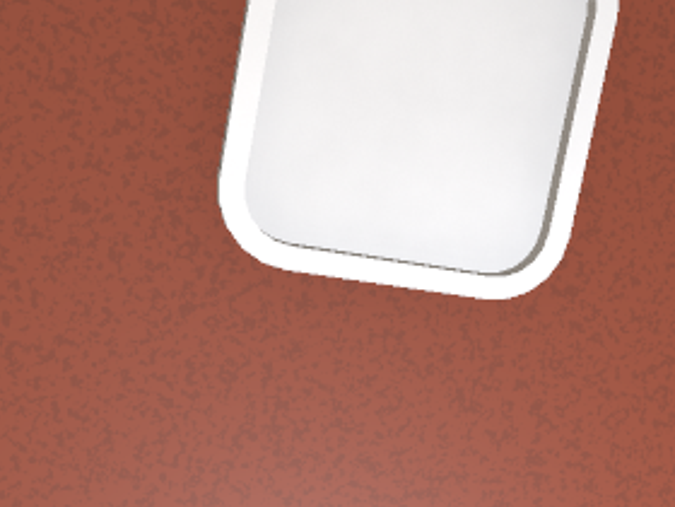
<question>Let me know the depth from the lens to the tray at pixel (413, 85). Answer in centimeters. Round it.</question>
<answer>32 cm, roughly.</answer>
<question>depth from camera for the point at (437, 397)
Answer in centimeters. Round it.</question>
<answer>The camera is 34 cm from the point at (437, 397).</answer>
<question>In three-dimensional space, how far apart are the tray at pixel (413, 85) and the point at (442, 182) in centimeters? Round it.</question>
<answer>Approximately 3 cm.</answer>
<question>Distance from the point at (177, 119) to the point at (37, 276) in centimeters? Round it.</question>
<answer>They're about 7 cm apart.</answer>
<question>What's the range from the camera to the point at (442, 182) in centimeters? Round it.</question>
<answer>Roughly 33 cm from the viewpoint.</answer>
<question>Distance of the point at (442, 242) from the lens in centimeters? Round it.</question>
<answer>It's 33 cm away.</answer>
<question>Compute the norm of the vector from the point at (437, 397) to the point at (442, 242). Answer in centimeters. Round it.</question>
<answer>I'd say 6 cm.</answer>
